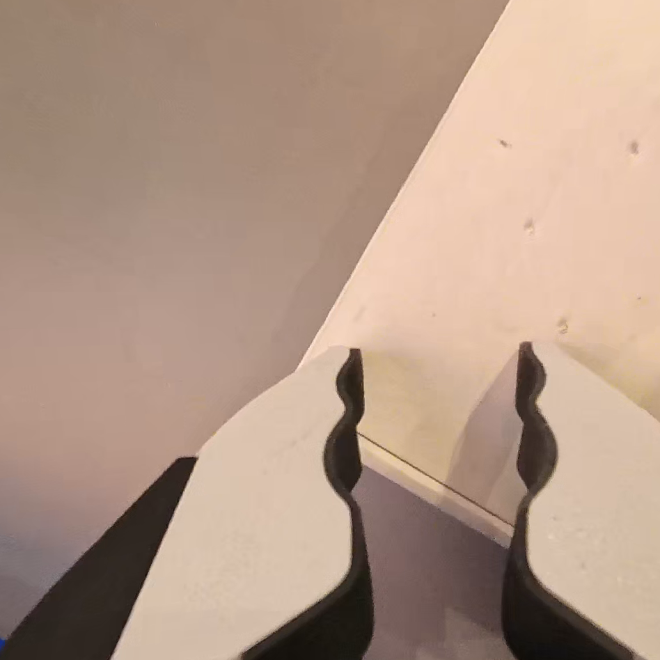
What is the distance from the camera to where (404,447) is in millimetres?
142

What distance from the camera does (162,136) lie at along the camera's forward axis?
216mm

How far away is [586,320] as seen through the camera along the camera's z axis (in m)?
0.13

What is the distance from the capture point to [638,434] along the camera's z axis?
0.282 feet

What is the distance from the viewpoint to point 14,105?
0.23 meters

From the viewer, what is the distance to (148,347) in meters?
0.22

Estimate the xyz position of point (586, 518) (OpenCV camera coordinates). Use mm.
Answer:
(37, 27, 72)

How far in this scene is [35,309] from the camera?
226mm

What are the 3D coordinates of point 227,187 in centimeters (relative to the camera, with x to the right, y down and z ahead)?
(-3.1, -4.6, 21.1)

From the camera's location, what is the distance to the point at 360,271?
0.478 ft

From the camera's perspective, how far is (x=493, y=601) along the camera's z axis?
0.19 meters

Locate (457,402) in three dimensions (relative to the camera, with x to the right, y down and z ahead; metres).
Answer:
(0.034, 0.019, 0.139)
